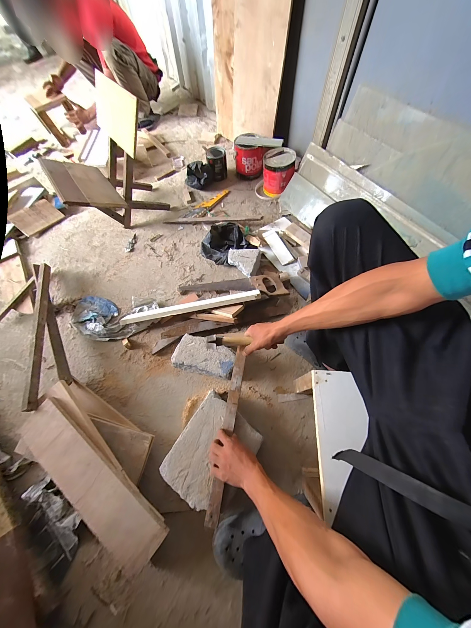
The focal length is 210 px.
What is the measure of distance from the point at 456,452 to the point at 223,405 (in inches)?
19.34

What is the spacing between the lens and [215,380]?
2.379 ft

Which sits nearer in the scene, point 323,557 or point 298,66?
point 323,557

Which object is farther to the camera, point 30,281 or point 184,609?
point 30,281

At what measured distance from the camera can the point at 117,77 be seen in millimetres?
1189

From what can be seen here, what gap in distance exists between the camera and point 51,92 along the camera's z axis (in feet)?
4.23

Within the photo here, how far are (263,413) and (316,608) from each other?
0.45 m

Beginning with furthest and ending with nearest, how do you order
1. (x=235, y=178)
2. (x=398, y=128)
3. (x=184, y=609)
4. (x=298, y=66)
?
(x=235, y=178)
(x=298, y=66)
(x=398, y=128)
(x=184, y=609)

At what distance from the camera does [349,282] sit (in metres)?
0.37

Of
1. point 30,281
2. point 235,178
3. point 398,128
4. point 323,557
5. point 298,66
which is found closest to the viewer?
point 323,557

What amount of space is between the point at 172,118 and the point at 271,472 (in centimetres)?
218.7

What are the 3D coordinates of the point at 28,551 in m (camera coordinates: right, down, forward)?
(-0.519, 0.597, 0.535)

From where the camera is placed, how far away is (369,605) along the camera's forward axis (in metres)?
0.19

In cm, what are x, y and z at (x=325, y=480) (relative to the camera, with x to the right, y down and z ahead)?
(17.7, 32.9, 42.1)

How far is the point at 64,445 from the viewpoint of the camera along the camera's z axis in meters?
0.57

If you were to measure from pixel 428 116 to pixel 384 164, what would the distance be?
0.483 ft

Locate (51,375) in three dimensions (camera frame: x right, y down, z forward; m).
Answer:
(-0.662, 0.220, 0.768)

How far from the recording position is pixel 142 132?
4.657 ft

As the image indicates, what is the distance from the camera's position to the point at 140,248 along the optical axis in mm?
1007

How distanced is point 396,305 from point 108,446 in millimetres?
764

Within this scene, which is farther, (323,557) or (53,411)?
(53,411)

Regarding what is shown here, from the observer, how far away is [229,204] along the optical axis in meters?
1.11

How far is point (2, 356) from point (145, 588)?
0.89 meters
